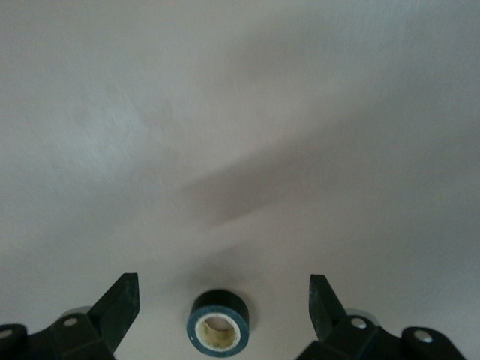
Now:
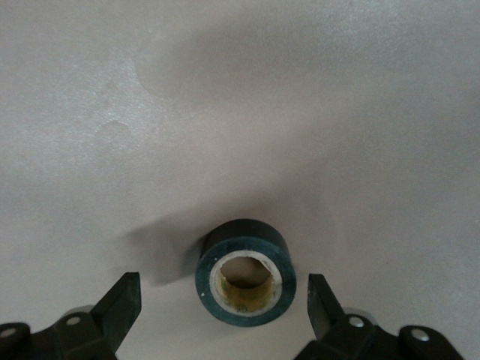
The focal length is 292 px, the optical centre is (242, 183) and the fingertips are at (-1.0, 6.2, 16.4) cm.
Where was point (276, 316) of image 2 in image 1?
[238, 351]
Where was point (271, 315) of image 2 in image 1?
[235, 350]
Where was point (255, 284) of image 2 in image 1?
[227, 330]
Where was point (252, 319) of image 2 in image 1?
[223, 352]
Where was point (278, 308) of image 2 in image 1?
[239, 346]
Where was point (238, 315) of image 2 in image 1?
[214, 350]
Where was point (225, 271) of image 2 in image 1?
[207, 321]
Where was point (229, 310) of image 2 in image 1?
[208, 347]
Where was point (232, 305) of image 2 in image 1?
[210, 344]
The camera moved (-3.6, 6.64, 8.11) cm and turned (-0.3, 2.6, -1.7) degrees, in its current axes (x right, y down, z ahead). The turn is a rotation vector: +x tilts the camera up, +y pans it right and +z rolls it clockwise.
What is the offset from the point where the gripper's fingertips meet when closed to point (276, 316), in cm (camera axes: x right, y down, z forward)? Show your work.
Match in image 1: (238, 351)
Lens distortion: small
Corrected for the turn = (238, 351) rotated by (0.3, -2.6, 1.7) degrees = (220, 349)
Parallax in x = 220 - 276 = -56 px
Pixels from centre = 220 - 242 = -22 px
Depth = (focal length * move right - pixels from centre * move ahead) / parallax = (292 * (-3.6) - (-22) * 8.11) / (-56) = (-1051.2 - (-178.42)) / (-56) = -872.78 / (-56) = 15.6 cm
Right of the camera = (x - centre x) * depth / focal length = (276 - 242) * 15.6 / 292 = 1.8 cm
Down from the camera = (y - centre y) * depth / focal length = (316 - 183) * 15.6 / 292 = 7.1 cm
From the fingertips = (right, down, depth) - fingertips = (1.8, 7.1, 15.6) - (-1.0, 6.2, 16.4) = (2.8, 0.9, -0.8) cm
Is that point where the fingertips would close? maybe
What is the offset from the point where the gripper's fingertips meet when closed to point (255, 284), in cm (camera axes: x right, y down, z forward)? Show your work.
Match in image 1: (227, 330)
Lens distortion: small
Corrected for the turn = (227, 330) rotated by (0.3, -2.6, 1.7) degrees = (209, 328)
Parallax in x = 209 - 255 = -46 px
Pixels from centre = 209 - 242 = -33 px
Depth = (focal length * move right - pixels from centre * move ahead) / parallax = (292 * (-3.6) - (-33) * 8.11) / (-46) = (-1051.2 - (-267.63)) / (-46) = -783.57 / (-46) = 17.0 cm
Right of the camera = (x - centre x) * depth / focal length = (255 - 242) * 17.0 / 292 = 0.8 cm
Down from the camera = (y - centre y) * depth / focal length = (284 - 183) * 17.0 / 292 = 5.9 cm
From the fingertips = (right, down, depth) - fingertips = (0.8, 5.9, 17.0) - (-1.0, 6.2, 16.4) = (1.8, -0.3, 0.6) cm
Is that point where the fingertips would close? maybe
